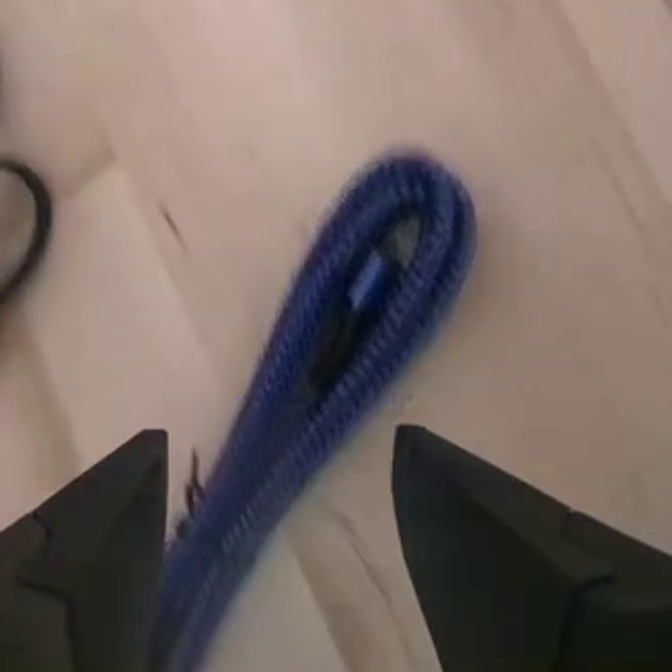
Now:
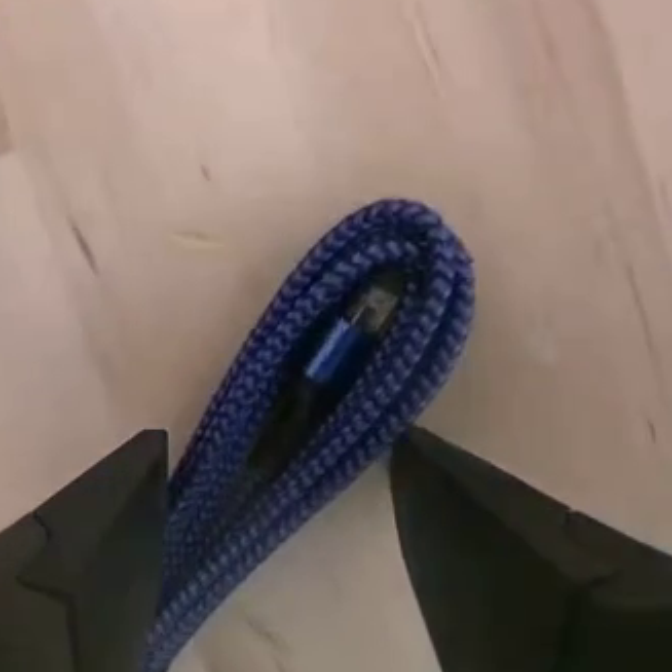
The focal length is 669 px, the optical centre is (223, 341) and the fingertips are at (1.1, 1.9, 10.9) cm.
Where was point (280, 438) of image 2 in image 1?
[332, 357]
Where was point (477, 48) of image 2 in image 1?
[450, 24]
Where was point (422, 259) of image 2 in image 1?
[428, 201]
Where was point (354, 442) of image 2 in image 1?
[382, 364]
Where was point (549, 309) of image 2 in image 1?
[549, 213]
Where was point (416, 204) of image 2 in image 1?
[419, 154]
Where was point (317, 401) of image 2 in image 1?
[359, 323]
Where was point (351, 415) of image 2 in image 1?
[380, 340]
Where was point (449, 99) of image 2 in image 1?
[434, 66]
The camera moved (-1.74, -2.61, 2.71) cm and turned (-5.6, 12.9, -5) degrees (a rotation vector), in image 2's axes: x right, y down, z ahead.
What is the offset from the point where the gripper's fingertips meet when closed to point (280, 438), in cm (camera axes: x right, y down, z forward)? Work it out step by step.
Match in image 1: (332, 357)
Lens distortion: small
Corrected for the turn = (332, 357) rotated by (5.6, -12.9, 5) degrees = (182, 294)
Shift in y = 294 - 438 = -144 px
Pixels from centre = 294 - 341 = -47 px
Depth = (focal length * move down - pixels from centre * move ahead) / shift = (669 * (-2.61) - (-47) * 2.71) / (-144) = (-1746.09 - (-127.37)) / (-144) = -1618.72 / (-144) = 11.2 cm
Right of the camera = (x - centre x) * depth / focal length = (280 - 223) * 11.2 / 669 = 1.0 cm
Down from the camera = (y - centre y) * depth / focal length = (438 - 341) * 11.2 / 669 = 1.6 cm
Offset = (right, down, depth) - fingertips = (1.0, 1.6, 11.2) - (1.1, 1.9, 10.9) = (-0.1, -0.3, 0.3) cm
Between the fingers? yes
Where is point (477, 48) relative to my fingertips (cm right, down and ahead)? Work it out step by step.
Match in image 1: (450, 24)
Lens distortion: small
Corrected for the turn = (450, 24) rotated by (5.6, -12.9, 5) degrees = (328, -25)
Shift in x = 328 - 477 = -149 px
Pixels from centre = 328 - 223 = 105 px
Depth = (focal length * move right - pixels from centre * move ahead) / shift = (669 * (-1.74) - 105 * 2.71) / (-149) = (-1164.06 - 284.55) / (-149) = -1448.61 / (-149) = 9.7 cm
Right of the camera = (x - centre x) * depth / focal length = (477 - 223) * 9.7 / 669 = 3.7 cm
Down from the camera = (y - centre y) * depth / focal length = (48 - 341) * 9.7 / 669 = -4.2 cm
Offset = (right, down, depth) - fingertips = (3.7, -4.2, 9.7) - (1.1, 1.9, 10.9) = (2.6, -6.1, -1.2) cm
Between the fingers? no
